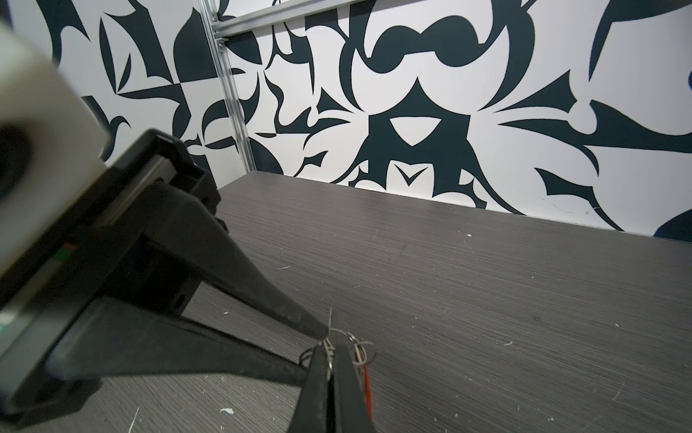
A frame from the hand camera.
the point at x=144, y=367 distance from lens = 3.0 in.
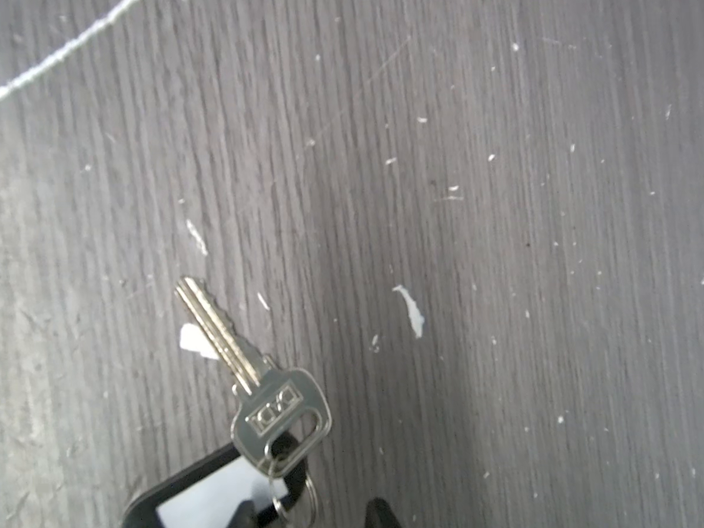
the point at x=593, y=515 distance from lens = 5.4 in.
